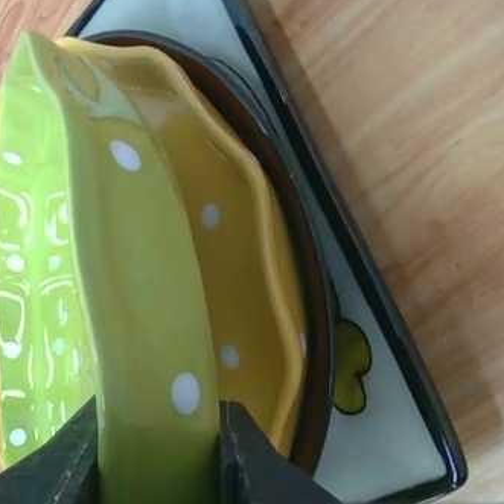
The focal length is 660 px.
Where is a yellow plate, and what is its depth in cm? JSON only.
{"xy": [236, 220], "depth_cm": 17.1}
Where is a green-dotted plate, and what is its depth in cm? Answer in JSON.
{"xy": [96, 279], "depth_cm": 11.6}
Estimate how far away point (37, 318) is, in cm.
21.2
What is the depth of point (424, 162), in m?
0.196
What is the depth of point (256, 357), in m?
0.171
